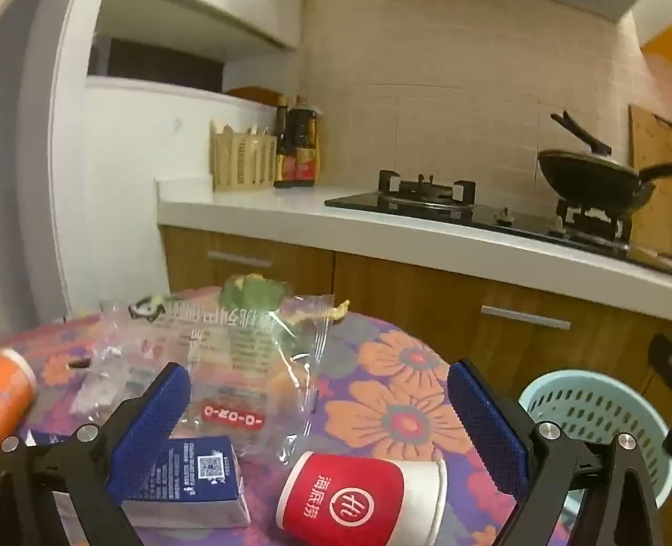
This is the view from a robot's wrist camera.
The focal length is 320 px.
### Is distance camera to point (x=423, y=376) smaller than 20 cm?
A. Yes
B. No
B.

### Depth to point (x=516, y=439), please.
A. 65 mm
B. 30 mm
A.

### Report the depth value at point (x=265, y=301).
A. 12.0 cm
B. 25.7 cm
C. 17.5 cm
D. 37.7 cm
B.

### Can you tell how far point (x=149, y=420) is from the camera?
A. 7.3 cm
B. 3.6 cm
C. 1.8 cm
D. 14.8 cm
A.

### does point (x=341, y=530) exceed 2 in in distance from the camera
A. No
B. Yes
B.

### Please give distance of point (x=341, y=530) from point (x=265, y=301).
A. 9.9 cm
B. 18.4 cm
B.

